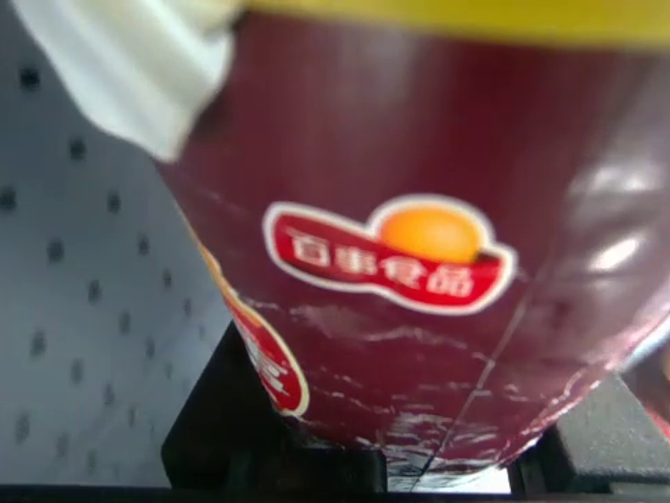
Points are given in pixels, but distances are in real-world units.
The vector from the point at (91, 137) to the point at (210, 294) has a length of eleven centimetres.
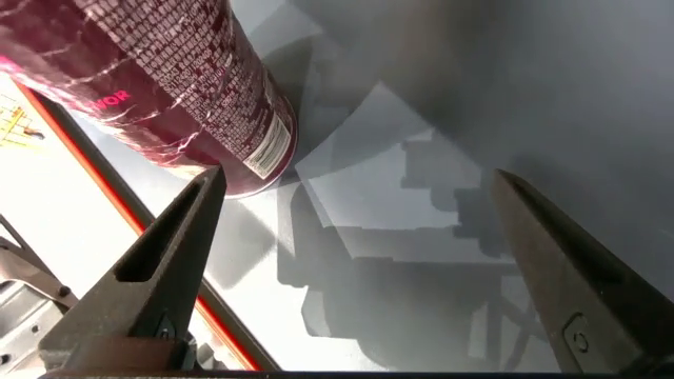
The vector from the point at (97, 354) to the point at (552, 258) has a length of ten centimetres.
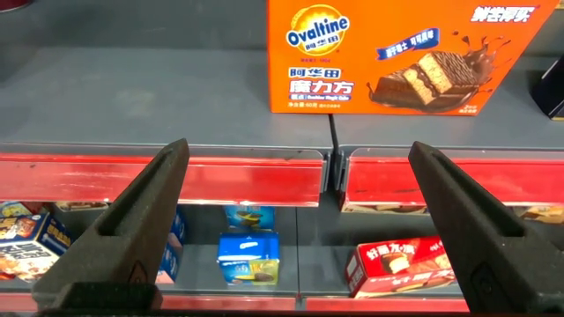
The vector from the point at (37, 15) to the point at (59, 110) has a length of twenty centimetres.
